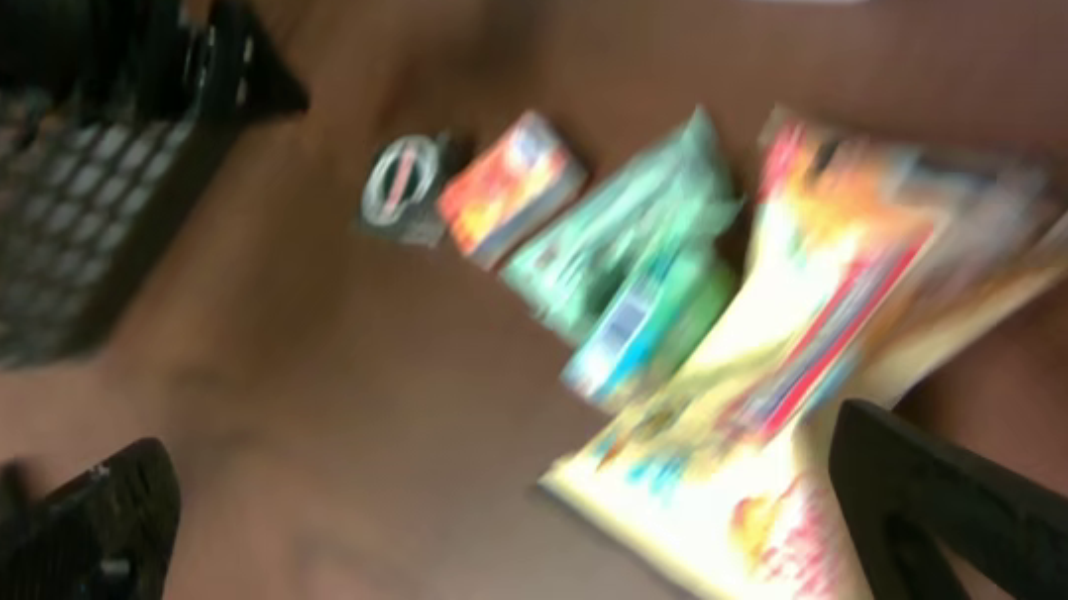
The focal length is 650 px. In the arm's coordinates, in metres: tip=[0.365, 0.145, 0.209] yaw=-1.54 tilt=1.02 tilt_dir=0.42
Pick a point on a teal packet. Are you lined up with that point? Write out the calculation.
Teal packet: pixel (662, 204)
Going straight down, the gripper lands at: (719, 531)
Error right in the picture ~ -0.014 m
Error up in the picture ~ 0.142 m
Picture right, in the arm's axes = (cos(yaw), sin(yaw)) = (cos(-1.54), sin(-1.54)) = (0.031, -1.000)
Picture up, in the arm's axes = (-sin(yaw), cos(yaw)) = (1.000, 0.031)
Move = error right * picture right + error up * picture up = -0.014 * (0.031, -1.000) + 0.142 * (1.000, 0.031) = (0.142, 0.018) m
Target = tip + move = (0.365, 0.145) + (0.142, 0.018) = (0.507, 0.163) m
Distance to move = sqrt(0.142**2 + 0.018**2) = 0.143 m
Lined up (within 0.02 m)? 0.143 >= 0.02, so no
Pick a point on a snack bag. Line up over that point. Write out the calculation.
Snack bag: pixel (522, 181)
Going straight down, the gripper lands at: (719, 531)
Error right in the picture ~ -0.091 m
Error up in the picture ~ 0.184 m
Picture right, in the arm's axes = (cos(yaw), sin(yaw)) = (cos(-1.54), sin(-1.54)) = (0.031, -1.000)
Picture up, in the arm's axes = (-sin(yaw), cos(yaw)) = (1.000, 0.031)
Move = error right * picture right + error up * picture up = -0.091 * (0.031, -1.000) + 0.184 * (1.000, 0.031) = (0.181, 0.097) m
Target = tip + move = (0.365, 0.145) + (0.181, 0.097) = (0.546, 0.242) m
Distance to move = sqrt(0.181**2 + 0.097**2) = 0.205 m
Lined up before moving (within 0.02 m)? 0.205 >= 0.02, so no
